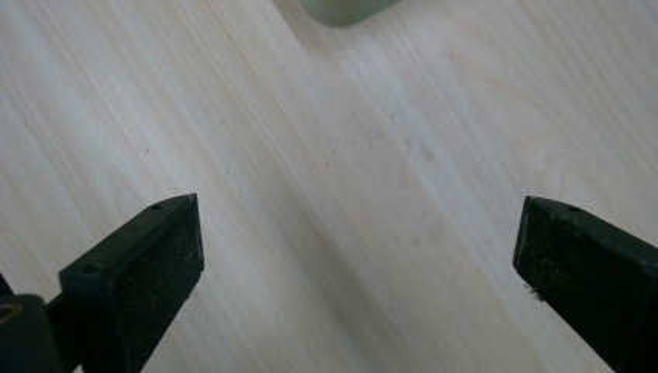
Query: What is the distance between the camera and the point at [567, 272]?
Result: 7.5 cm
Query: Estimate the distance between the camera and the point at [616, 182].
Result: 18.0 cm
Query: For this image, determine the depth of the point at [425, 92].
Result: 17.6 cm
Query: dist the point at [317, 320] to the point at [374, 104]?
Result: 11.1 cm
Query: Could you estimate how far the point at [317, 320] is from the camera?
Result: 16.2 cm
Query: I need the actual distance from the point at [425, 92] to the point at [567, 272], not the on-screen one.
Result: 12.2 cm
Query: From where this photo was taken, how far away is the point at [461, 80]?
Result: 17.8 cm
